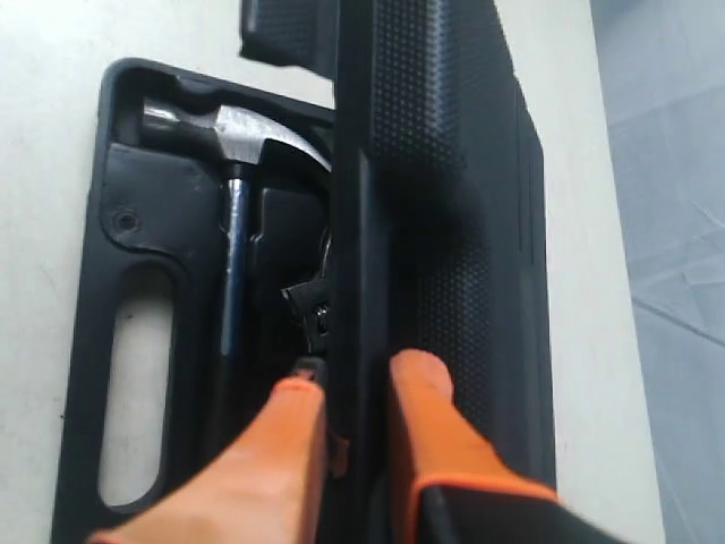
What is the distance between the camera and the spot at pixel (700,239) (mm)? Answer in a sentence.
Measured from the camera, the spot at pixel (700,239) is 471 millimeters away.
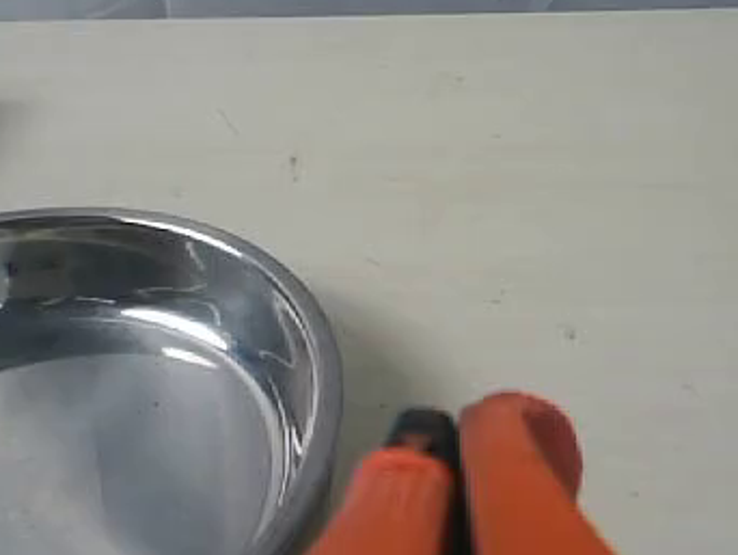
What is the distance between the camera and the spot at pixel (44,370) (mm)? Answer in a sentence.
Measured from the camera, the spot at pixel (44,370) is 415 millimeters away.
